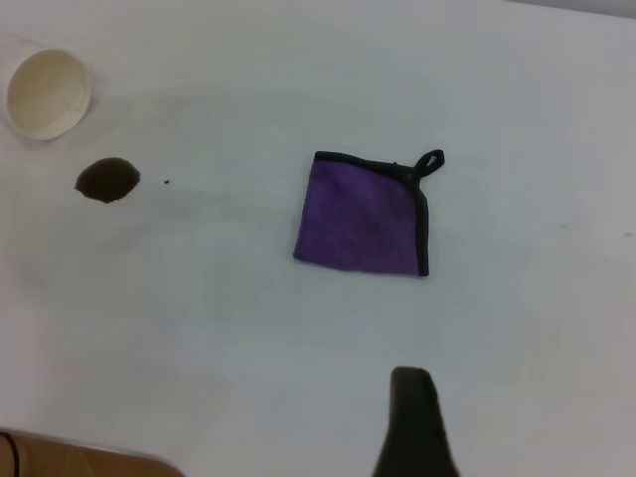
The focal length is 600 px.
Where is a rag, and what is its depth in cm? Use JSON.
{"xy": [363, 214], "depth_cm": 55.0}
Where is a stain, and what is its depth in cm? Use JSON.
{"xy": [106, 180], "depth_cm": 57.2}
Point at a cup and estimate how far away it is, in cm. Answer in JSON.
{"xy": [45, 93], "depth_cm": 59.3}
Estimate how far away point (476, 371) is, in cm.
48.6
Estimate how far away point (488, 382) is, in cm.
48.2
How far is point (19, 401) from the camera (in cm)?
46.8
